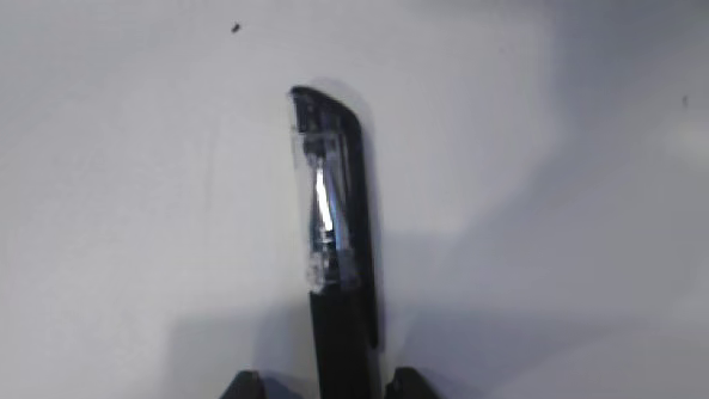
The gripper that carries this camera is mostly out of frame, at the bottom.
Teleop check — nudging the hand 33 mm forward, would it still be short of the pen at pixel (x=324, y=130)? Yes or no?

No.

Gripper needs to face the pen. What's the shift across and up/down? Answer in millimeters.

right by 1 and up by 50

